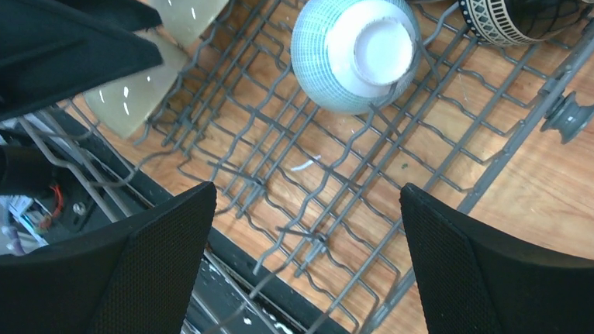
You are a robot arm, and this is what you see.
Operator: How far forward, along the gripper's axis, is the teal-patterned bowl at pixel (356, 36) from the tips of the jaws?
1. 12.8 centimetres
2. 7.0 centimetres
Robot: 1.
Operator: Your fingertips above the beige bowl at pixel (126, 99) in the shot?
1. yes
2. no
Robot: 2.
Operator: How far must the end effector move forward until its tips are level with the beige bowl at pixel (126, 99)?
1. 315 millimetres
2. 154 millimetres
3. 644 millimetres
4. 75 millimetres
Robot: 2.
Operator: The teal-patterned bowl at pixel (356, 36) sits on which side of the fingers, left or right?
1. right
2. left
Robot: 1.
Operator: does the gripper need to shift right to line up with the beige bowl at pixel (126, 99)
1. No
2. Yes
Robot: 1.
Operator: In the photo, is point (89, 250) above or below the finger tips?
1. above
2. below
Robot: 2.
